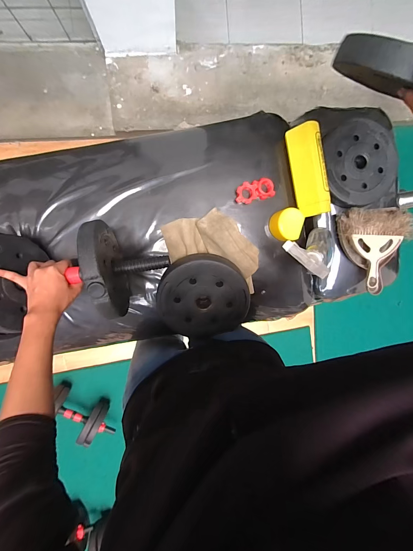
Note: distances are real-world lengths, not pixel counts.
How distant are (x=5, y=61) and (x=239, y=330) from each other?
1.33m

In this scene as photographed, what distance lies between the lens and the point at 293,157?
53.9cm

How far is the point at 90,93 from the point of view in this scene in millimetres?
1065

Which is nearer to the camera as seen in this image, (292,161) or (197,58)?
(292,161)

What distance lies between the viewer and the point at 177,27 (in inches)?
52.27

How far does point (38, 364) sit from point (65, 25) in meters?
1.72

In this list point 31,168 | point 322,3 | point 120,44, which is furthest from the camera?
point 322,3

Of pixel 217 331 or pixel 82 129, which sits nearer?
pixel 217 331

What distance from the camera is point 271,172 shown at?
22.27 inches

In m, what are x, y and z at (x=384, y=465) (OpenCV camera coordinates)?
(0.107, 0.115, 0.159)

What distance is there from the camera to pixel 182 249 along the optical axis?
0.54m

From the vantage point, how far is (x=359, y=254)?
585mm

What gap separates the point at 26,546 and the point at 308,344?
1301 mm

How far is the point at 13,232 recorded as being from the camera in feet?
1.76

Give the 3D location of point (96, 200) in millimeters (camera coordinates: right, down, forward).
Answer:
(-228, -155, 543)

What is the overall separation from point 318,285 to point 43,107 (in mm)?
1226

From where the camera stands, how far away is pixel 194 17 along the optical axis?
51.82 inches

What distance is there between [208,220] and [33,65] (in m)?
1.10

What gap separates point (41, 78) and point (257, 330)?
1393mm

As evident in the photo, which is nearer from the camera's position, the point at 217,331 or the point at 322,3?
the point at 217,331

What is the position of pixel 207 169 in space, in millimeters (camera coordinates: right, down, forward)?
(3, -220, 550)

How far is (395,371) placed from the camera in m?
0.21

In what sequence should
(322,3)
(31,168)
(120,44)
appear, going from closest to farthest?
1. (31,168)
2. (120,44)
3. (322,3)
